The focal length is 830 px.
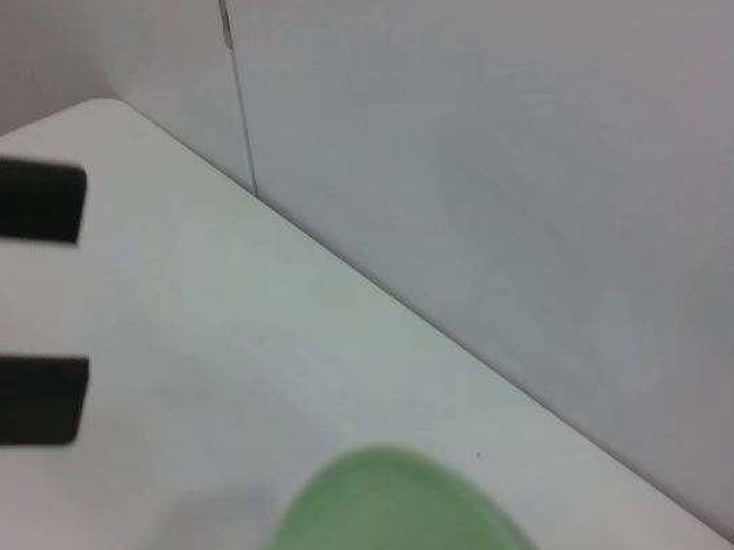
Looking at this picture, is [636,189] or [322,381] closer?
[636,189]

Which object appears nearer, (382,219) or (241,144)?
(382,219)

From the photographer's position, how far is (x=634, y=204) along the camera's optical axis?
346 mm

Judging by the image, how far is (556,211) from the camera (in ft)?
1.255

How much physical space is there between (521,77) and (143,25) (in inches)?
14.26

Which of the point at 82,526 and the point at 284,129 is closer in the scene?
the point at 82,526

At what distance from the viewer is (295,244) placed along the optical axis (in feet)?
1.896

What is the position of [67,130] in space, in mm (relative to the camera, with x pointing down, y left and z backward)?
(-120, 248, -698)

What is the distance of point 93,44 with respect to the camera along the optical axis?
70.8cm

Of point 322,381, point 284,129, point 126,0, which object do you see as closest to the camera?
point 322,381

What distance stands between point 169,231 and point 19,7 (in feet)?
1.149

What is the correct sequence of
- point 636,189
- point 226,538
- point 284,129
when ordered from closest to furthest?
point 636,189
point 226,538
point 284,129

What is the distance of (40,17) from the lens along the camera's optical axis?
767 millimetres

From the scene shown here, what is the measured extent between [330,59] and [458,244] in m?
0.124

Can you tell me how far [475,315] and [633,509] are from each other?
0.133m

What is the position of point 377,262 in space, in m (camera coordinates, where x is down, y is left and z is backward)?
(-0.008, -0.007, -0.535)

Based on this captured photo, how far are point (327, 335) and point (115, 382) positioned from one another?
128 millimetres

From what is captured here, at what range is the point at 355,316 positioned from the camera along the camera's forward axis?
0.524 meters

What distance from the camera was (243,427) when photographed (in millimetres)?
463

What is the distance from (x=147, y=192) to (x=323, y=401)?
249 millimetres

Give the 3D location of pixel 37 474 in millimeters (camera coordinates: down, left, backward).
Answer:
(106, 175, -446)

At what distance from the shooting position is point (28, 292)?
0.553m

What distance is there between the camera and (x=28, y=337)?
523 mm
